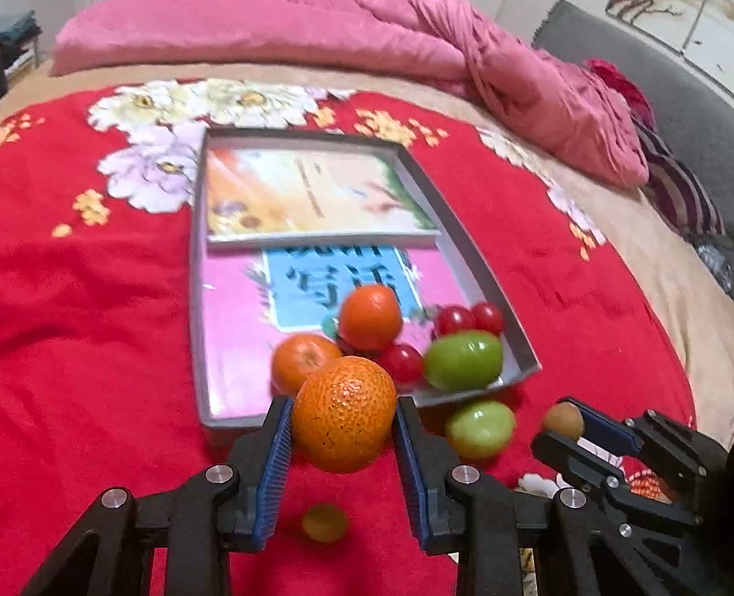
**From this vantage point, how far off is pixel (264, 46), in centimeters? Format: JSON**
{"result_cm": 53.6}

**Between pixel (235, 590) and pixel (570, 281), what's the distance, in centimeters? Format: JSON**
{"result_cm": 42.0}

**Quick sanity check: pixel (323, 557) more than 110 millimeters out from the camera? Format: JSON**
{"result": true}

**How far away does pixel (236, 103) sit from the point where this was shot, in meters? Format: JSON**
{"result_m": 0.404}

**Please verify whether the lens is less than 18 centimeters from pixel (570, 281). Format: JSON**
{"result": false}

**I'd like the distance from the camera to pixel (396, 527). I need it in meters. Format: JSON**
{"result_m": 0.175}

